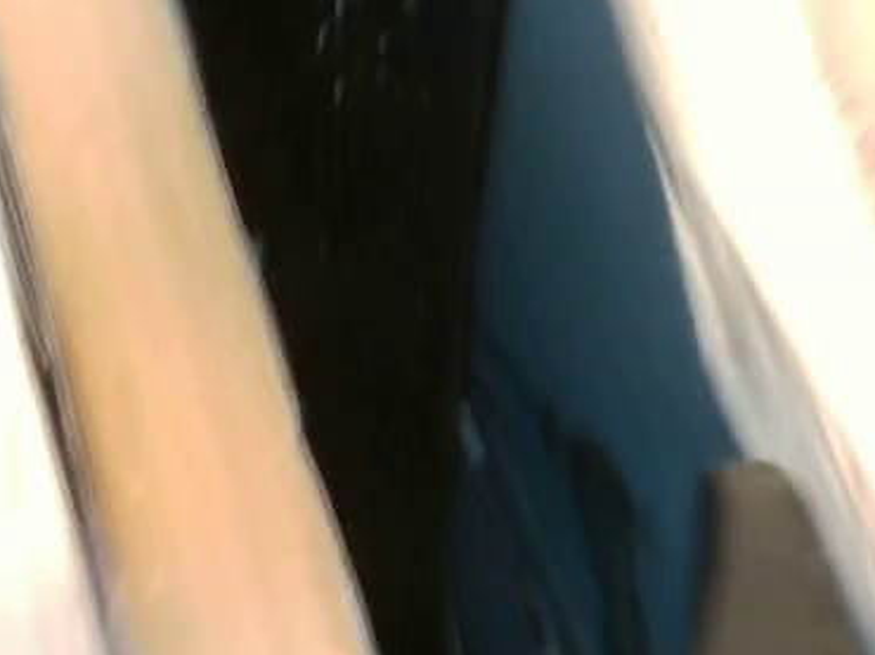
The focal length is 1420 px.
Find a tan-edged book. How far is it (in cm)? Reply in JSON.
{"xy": [237, 613], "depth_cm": 15.8}
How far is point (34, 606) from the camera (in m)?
0.148
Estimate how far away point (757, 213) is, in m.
0.144
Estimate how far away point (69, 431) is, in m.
0.162
